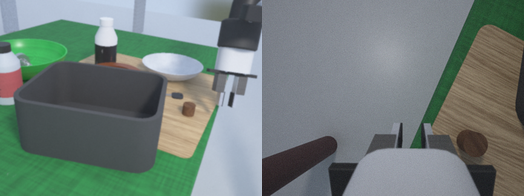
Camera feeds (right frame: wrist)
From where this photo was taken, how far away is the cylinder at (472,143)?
roughly 15.8 centimeters
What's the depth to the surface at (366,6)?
roughly 86.5 centimeters
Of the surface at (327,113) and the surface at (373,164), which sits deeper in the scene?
the surface at (327,113)
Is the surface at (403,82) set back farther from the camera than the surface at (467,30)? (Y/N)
Y
